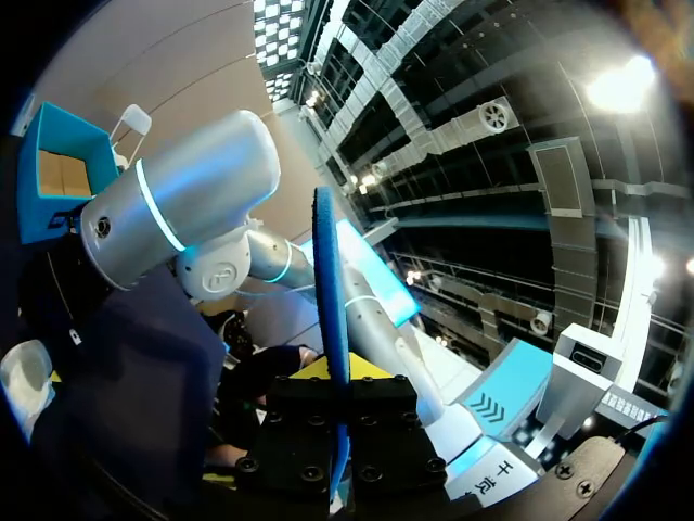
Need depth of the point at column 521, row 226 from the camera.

3.941 m.

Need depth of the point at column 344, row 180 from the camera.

9.169 m.

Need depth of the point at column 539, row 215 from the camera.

3.564 m.

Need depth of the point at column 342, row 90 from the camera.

5.986 m.

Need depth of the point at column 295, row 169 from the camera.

2.156 m.

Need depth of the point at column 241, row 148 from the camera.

0.145 m.

